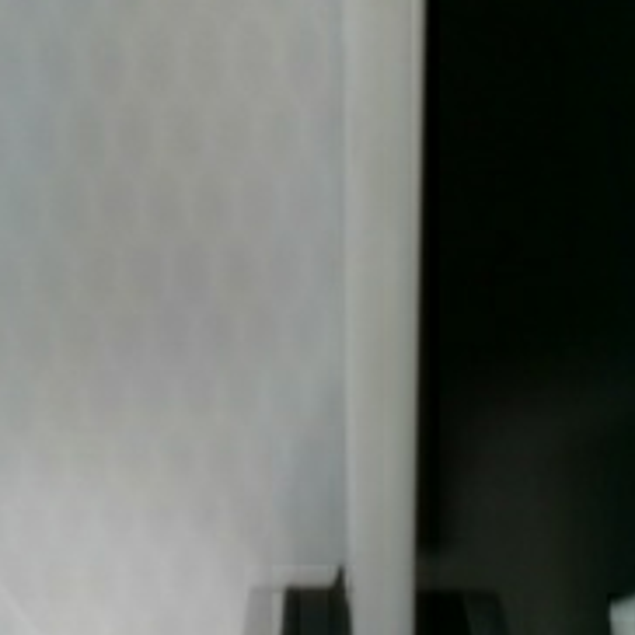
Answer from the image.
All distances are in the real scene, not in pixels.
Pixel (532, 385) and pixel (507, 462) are 0.009 m apart.
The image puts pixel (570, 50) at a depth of 0.092 m.
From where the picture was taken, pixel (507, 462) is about 0.102 m away.
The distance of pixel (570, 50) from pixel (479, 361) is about 0.033 m.
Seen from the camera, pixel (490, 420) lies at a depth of 0.101 m.
